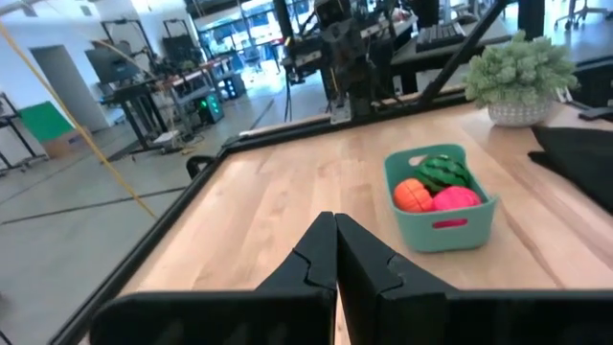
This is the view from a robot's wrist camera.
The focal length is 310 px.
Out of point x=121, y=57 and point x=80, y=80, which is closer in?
Point x=121, y=57.
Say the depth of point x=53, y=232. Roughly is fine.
2.8 meters.
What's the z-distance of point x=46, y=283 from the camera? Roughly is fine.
2.1 meters.
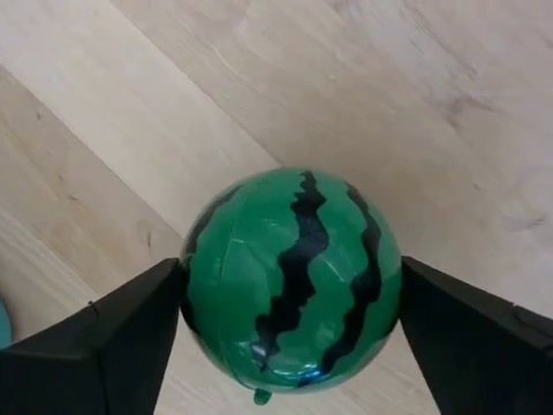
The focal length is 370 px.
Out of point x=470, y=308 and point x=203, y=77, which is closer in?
Point x=470, y=308.
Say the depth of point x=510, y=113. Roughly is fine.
0.1 meters.
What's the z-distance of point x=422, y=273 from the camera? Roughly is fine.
0.1 meters.
